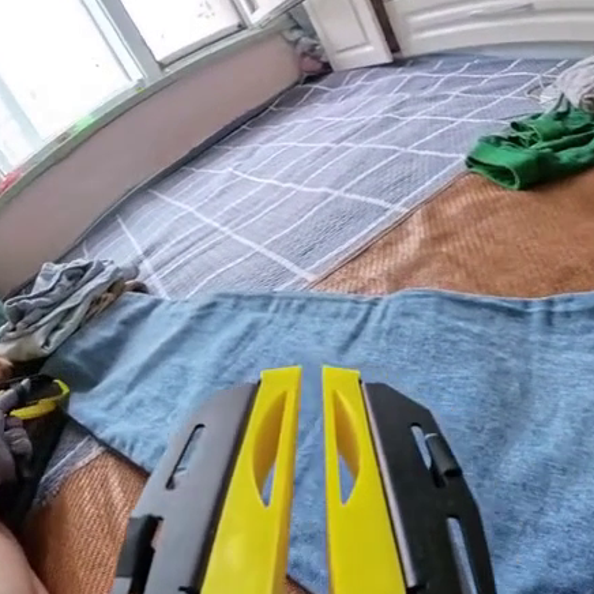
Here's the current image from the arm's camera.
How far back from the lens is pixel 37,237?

That's 161.6 centimetres.

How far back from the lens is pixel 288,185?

That's 95.7 centimetres.

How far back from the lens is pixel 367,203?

That's 70.0 centimetres.

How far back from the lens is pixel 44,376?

That's 58.0 centimetres.

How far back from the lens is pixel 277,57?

That's 199.1 centimetres.

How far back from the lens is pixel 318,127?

That's 129.8 centimetres.

